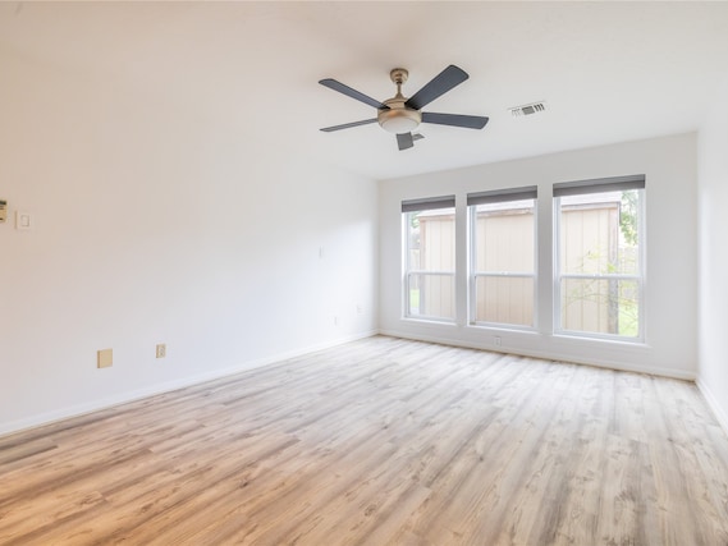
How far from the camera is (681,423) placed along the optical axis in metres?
2.54

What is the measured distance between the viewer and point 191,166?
348cm

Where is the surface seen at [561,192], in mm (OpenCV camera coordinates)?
(2373, -968, 4254)

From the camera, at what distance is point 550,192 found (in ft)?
14.1

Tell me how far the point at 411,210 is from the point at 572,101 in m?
2.84

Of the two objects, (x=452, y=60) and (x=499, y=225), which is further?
(x=499, y=225)

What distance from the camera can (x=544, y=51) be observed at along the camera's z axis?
2258 mm

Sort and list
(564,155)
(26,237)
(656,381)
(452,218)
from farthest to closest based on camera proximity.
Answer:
(452,218) → (564,155) → (656,381) → (26,237)

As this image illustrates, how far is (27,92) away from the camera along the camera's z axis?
8.47 feet

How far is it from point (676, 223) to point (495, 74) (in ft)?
8.68

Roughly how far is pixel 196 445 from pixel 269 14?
8.58ft

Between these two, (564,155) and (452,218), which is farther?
(452,218)

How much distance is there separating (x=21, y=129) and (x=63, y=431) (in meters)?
2.07

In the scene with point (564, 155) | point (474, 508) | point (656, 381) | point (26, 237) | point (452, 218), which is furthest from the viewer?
point (452, 218)

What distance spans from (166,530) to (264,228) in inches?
119

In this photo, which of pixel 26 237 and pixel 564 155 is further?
pixel 564 155

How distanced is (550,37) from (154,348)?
376 cm

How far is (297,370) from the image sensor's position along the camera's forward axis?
3954mm

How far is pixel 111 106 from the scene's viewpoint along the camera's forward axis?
2953mm

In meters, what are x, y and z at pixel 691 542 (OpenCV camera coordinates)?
(1.37, 1.13, 1.45)

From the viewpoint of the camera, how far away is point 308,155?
4.53 meters

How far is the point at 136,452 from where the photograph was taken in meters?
2.30

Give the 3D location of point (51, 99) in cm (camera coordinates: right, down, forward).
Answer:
(-222, -124, 268)
